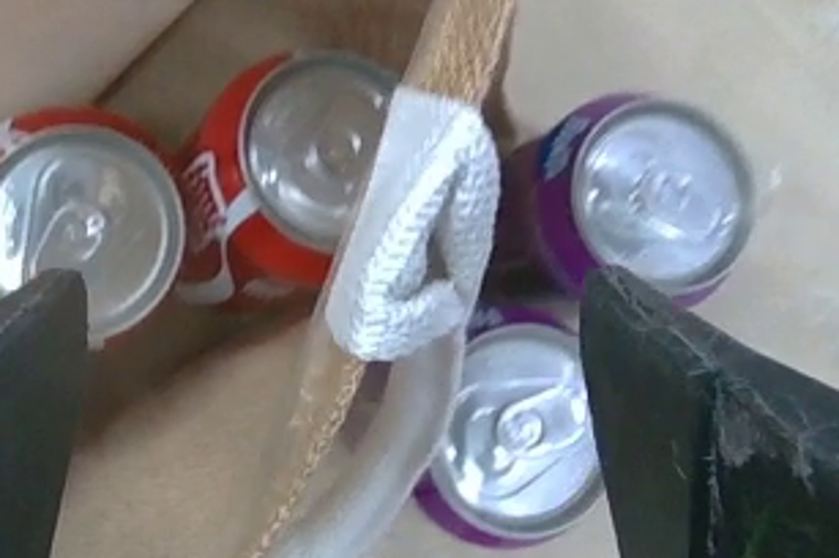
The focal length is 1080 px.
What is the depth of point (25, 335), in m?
0.121
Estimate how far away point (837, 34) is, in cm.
43.9
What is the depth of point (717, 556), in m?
0.098
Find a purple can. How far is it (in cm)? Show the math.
Location: (515, 474)
Edges: (492, 546), (563, 324)
Apparent span = sqrt((563 - 492)**2 + (546 - 324)**2) = 233 px
Actual span ~ 6.1 cm
Depth = focal length * actual span / apparent span = 1080 * 6.1 / 233 = 28.3 cm
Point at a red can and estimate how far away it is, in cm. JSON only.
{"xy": [277, 160], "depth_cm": 27.9}
